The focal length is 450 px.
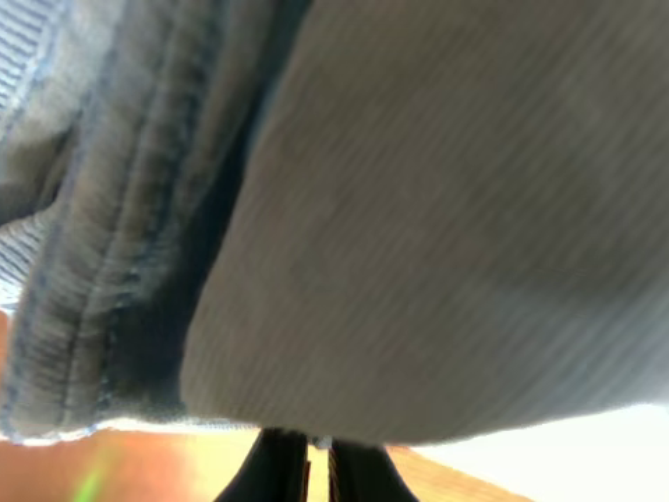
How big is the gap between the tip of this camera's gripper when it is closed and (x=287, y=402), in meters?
0.035

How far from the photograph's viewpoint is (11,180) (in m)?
0.069

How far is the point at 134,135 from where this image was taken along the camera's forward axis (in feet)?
0.193

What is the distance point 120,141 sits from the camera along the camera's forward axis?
0.059 metres

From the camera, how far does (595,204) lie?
5.2cm

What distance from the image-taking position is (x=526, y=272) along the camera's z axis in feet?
0.178

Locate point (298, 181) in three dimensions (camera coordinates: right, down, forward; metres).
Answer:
(-0.005, -0.009, 0.059)

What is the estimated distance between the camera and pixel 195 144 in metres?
0.061

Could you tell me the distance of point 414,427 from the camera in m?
0.057

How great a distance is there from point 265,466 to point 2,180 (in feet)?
0.196

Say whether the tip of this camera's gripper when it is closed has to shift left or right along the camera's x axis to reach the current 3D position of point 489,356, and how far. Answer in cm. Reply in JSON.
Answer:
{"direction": "right", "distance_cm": 2.3}

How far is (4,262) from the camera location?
7.5cm

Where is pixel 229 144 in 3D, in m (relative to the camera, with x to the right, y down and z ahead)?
(-0.014, -0.015, 0.061)

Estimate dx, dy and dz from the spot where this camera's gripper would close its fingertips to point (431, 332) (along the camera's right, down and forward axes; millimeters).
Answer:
(16, -24, -39)

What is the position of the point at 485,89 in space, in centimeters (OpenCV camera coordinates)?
(1.7, -1.8, 5.2)

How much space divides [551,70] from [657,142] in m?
0.014

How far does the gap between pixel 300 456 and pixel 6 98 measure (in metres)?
0.066

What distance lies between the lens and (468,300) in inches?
2.18

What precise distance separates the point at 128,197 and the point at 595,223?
0.196 feet

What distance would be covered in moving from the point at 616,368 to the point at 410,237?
2.9 centimetres

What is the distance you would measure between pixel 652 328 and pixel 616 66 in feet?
0.098
